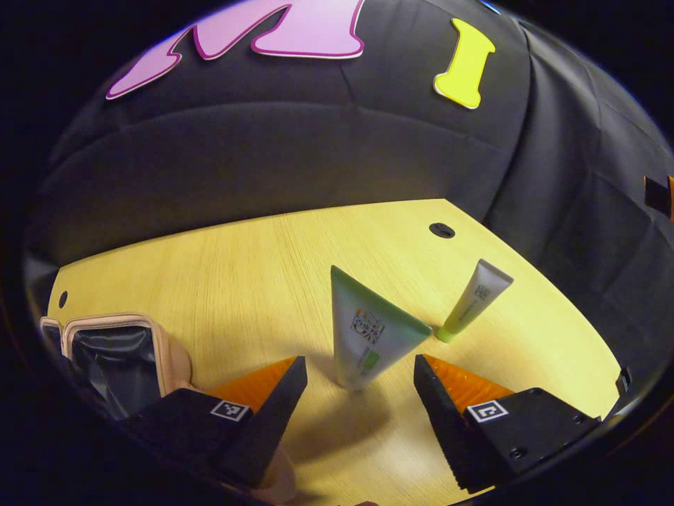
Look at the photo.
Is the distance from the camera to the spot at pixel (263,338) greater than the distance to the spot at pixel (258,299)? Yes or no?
no
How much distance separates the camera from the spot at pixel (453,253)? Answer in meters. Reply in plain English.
Roughly 0.384 meters.
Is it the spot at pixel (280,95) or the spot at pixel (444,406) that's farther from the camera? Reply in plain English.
The spot at pixel (280,95) is more distant.
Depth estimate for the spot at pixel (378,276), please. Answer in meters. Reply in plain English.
Its depth is about 0.323 meters.
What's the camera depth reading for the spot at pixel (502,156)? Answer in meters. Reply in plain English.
About 0.423 meters.
